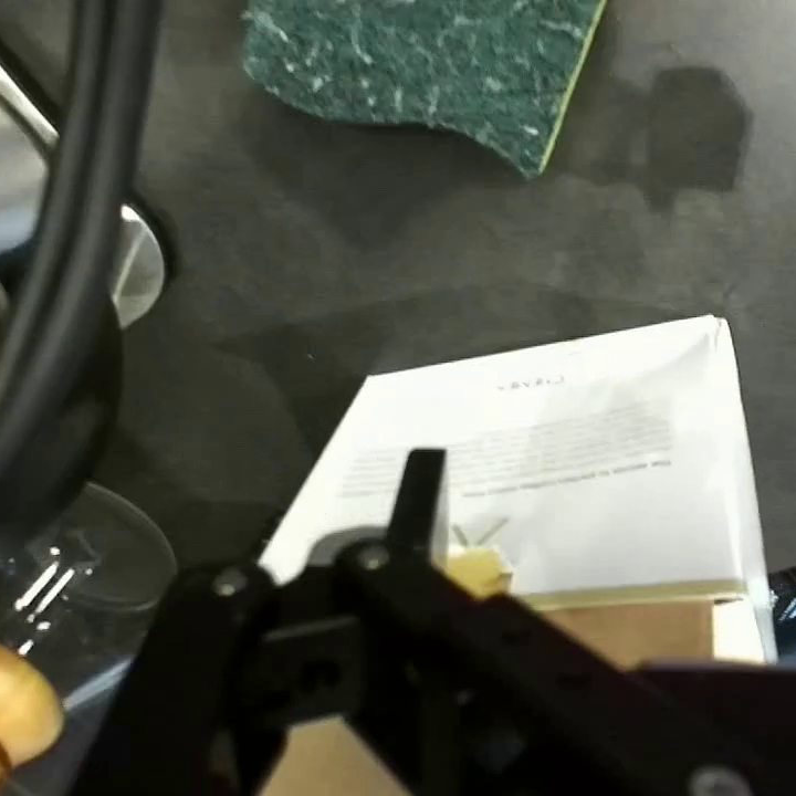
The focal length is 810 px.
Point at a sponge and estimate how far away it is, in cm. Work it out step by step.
Pixel: (453, 64)
Edge pixels: (266, 88), (572, 88)
Size in the image = 572 - 266 = 306 px
Physical size ≈ 10.4 cm
Distance = focal length · physical size / size in the image = 810 · 10.4 / 306 = 27.5 cm
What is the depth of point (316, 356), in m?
0.373
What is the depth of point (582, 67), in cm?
28.4
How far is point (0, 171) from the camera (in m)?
0.297
